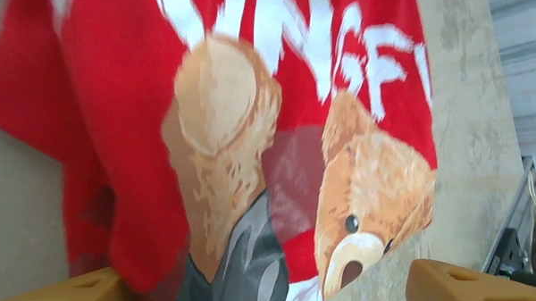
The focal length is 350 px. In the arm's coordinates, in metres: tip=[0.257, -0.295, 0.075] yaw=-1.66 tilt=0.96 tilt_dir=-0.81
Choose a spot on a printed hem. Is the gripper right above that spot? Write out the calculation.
Printed hem: at (227, 296)
Where the gripper would land: (224, 269)
Gap right in the image ~ 0.002 m
Gap up in the image ~ -0.008 m
Image right, in the arm's axes = (cos(yaw), sin(yaw)) = (cos(-1.66), sin(-1.66)) = (-0.089, -0.996)
Image up, in the arm's axes = (-sin(yaw), cos(yaw)) = (0.996, -0.089)
Move = gap right * image right + gap up * image up = 0.002 * (-0.089, -0.996) + (-0.008) * (0.996, -0.089) = (-0.008, -0.001) m
Goal = tip + move = (0.257, -0.295) + (-0.008, -0.001) = (0.249, -0.296) m
Distance to move = sqrt((-0.008)**2 + (-0.001)**2) = 0.008 m
Lined up (within 0.02 m)? 0.008 < 0.02, so yes
